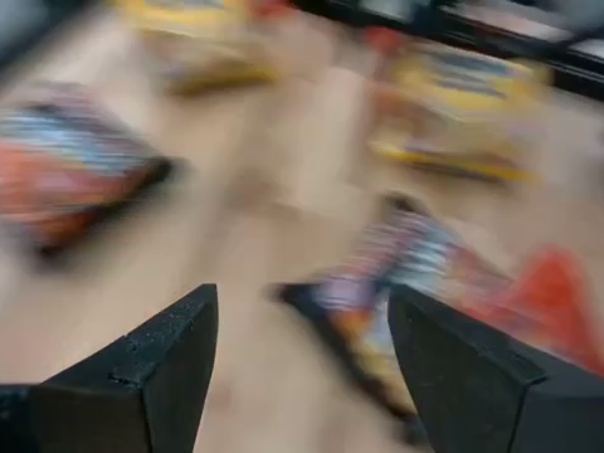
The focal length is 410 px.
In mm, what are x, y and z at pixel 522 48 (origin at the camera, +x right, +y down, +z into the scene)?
(263, -214, 511)

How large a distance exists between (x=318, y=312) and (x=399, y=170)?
0.180 meters

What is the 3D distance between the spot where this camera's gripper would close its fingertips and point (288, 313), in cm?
16.4

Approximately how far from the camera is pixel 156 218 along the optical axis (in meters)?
0.291

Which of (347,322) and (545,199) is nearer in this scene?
(347,322)

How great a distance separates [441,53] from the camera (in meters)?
0.383

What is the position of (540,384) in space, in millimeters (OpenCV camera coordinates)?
(34, 22, 60)

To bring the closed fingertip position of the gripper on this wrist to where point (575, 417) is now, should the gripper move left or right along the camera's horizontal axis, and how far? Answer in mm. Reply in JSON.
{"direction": "right", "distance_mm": 33}

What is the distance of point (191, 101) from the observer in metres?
0.377

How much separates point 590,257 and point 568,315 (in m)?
0.152

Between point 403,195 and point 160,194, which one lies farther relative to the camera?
point 403,195

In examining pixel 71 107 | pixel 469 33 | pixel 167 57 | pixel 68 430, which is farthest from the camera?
pixel 469 33

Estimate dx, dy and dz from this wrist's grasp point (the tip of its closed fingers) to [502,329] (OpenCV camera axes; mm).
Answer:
(103, 33, 109)

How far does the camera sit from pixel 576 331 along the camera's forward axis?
0.242 meters

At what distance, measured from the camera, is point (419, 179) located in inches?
14.84

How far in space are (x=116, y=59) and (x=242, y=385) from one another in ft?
1.108

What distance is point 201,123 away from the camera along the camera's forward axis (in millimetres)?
362

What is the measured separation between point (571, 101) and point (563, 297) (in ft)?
1.239

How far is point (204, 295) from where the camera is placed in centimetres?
9.6

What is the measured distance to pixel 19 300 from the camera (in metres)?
0.234

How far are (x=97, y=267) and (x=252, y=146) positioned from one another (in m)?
0.166

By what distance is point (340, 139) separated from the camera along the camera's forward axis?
388 millimetres

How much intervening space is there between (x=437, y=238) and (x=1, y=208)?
0.909ft

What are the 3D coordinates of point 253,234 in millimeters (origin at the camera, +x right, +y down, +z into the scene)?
(-37, 6, 301)

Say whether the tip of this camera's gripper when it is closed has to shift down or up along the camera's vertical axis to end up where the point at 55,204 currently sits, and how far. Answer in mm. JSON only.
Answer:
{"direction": "up", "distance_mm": 34}

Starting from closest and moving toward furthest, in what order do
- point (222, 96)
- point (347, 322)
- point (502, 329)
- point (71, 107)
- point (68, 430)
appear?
point (68, 430) → point (502, 329) → point (347, 322) → point (71, 107) → point (222, 96)

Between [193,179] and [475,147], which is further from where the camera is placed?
[475,147]
